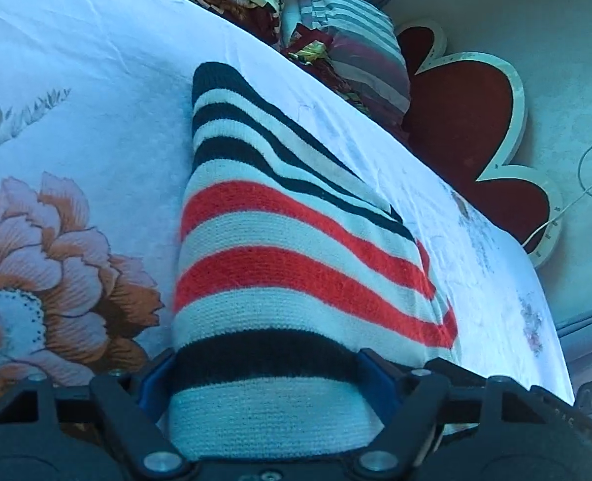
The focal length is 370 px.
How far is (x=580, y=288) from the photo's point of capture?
92.8 cm

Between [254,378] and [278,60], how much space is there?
36.6 centimetres

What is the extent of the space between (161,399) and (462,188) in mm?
1398

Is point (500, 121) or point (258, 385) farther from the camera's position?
point (500, 121)

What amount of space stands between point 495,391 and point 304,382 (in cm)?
6.0

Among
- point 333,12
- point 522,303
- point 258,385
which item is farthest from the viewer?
point 333,12

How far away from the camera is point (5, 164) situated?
0.127m

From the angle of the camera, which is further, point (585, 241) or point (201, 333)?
point (585, 241)

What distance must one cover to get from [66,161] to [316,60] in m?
1.174

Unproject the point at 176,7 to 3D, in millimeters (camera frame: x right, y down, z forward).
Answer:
(-112, -234, 295)

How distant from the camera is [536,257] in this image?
1031 millimetres

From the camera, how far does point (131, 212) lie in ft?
0.553

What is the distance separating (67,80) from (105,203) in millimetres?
90

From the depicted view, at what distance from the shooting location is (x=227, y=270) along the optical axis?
13.2cm

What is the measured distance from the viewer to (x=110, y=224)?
15.7cm

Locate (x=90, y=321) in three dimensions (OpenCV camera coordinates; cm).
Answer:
(-8.2, 3.1, 12.8)

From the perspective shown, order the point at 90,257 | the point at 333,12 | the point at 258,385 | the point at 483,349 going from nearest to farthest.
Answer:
1. the point at 258,385
2. the point at 90,257
3. the point at 483,349
4. the point at 333,12

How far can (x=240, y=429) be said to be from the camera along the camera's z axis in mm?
98

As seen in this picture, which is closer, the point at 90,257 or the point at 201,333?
the point at 201,333

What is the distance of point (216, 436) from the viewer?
9.7 centimetres

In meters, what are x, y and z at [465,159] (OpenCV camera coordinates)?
(0.667, -0.325, 1.316)

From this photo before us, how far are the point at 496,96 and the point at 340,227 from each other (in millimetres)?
1449

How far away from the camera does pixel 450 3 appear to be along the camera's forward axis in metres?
1.550
